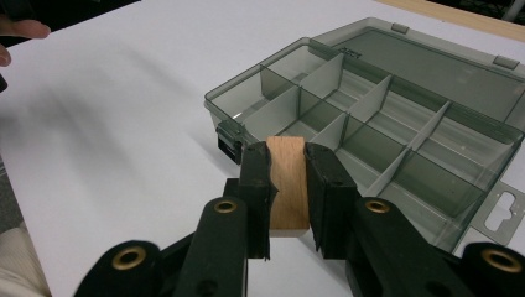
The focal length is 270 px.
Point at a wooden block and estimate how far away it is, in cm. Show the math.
Location: (289, 214)
Edges: (286, 137), (290, 237)
Apparent size = √((290 − 286)² + (237 − 137)²) = 100 px
Physical size ≈ 3.4 cm
Distance from the camera = focal length × physical size ÷ apparent size = 270 × 3.4 ÷ 100 = 9.2 cm
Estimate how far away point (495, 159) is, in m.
0.202
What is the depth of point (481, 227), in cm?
14.6
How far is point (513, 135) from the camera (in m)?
0.185
